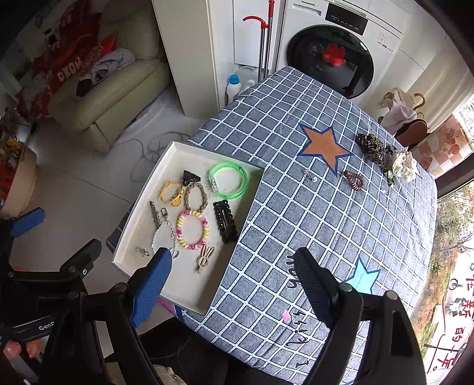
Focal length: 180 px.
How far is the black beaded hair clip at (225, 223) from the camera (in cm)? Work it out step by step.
Actual size ~ 8.1 cm
Edge pixels: (220, 201), (230, 241)
Size in the image = sqrt((230 - 220)**2 + (241 - 201)**2) = 41 px
Depth = focal length * actual size / size in the image = 180 * 8.1 / 41 = 35.6 cm
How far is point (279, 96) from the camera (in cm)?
46.5
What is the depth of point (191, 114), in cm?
112.6
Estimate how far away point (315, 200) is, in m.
0.362
